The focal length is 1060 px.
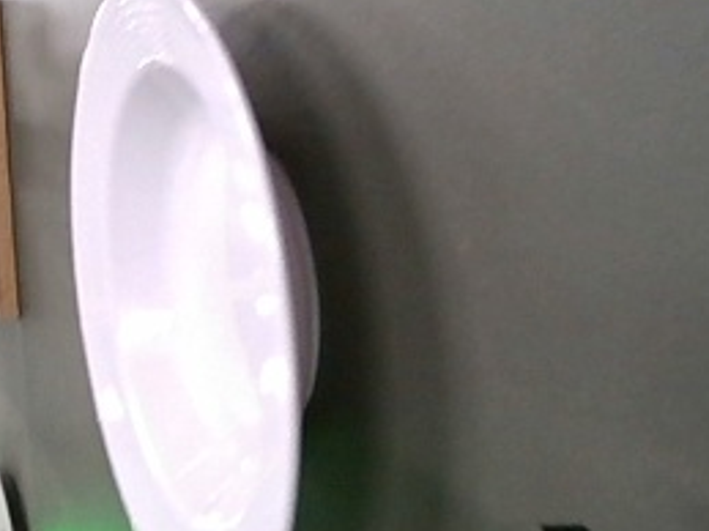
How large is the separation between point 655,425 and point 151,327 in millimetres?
254

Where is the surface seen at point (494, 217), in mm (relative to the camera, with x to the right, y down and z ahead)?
(31, -11, 244)

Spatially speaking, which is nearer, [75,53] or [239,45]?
[239,45]

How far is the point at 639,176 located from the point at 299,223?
14.1 cm

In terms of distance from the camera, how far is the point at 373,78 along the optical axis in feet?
0.925

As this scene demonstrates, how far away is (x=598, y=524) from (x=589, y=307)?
4.5cm

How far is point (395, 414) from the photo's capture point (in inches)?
11.58

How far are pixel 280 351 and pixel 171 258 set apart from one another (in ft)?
0.512

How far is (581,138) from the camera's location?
0.216 metres

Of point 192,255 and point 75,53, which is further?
point 75,53

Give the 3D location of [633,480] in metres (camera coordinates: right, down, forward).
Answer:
(0.054, 0.042, 0.215)

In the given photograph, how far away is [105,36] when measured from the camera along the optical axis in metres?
0.379

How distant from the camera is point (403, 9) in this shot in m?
0.266

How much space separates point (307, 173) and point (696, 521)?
0.161 meters

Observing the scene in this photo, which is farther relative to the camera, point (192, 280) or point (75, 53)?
point (75, 53)

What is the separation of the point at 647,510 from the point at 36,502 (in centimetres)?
65.1

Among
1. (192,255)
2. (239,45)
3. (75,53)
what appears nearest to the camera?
(239,45)

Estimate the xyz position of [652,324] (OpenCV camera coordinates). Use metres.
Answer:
(0.056, 0.011, 0.205)

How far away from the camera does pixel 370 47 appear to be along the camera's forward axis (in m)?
0.282

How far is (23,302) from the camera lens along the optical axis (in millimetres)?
745

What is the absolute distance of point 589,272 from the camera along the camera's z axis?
21.9 centimetres

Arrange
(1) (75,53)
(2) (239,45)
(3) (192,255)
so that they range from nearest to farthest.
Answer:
(2) (239,45) < (3) (192,255) < (1) (75,53)

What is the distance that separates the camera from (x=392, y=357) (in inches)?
11.48
